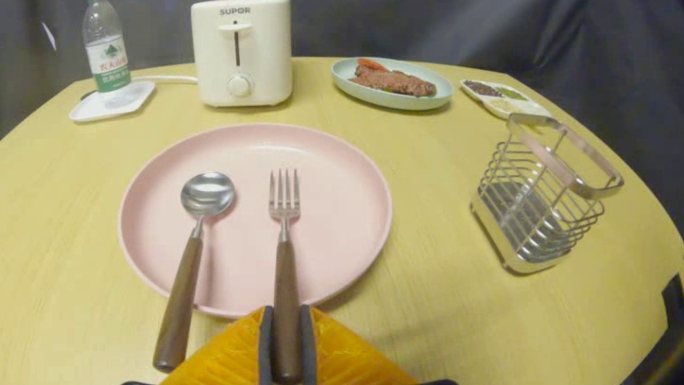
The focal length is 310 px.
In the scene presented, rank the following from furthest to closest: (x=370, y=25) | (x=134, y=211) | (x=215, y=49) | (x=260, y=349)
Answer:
(x=370, y=25) → (x=215, y=49) → (x=134, y=211) → (x=260, y=349)

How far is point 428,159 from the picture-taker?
0.351m

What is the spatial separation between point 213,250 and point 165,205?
0.067 meters

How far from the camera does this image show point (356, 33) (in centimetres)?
69.8

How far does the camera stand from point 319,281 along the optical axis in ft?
0.648

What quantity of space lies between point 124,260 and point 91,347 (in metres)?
0.087

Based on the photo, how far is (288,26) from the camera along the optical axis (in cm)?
34.1

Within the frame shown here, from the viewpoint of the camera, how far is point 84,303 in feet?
0.499

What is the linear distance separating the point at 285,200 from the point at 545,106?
67.6 cm

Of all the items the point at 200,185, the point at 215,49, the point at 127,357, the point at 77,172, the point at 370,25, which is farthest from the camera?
the point at 370,25

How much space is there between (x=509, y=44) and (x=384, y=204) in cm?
83.9

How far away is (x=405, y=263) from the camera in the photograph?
0.231m

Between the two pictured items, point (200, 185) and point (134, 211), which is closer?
point (134, 211)

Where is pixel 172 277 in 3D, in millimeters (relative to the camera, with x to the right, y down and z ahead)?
(-109, 66, 175)

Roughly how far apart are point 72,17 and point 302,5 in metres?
0.614

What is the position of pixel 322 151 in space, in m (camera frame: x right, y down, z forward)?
(-0.018, -0.046, 0.301)

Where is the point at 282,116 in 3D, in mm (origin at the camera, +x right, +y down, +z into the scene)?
(-76, -115, 394)

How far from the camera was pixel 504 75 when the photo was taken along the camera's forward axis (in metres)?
0.743

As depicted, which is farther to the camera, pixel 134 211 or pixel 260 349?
pixel 134 211

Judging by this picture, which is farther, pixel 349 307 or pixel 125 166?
pixel 125 166

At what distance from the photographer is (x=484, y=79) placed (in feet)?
2.178

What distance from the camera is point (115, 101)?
0.371 m

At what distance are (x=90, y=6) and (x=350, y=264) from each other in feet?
1.682
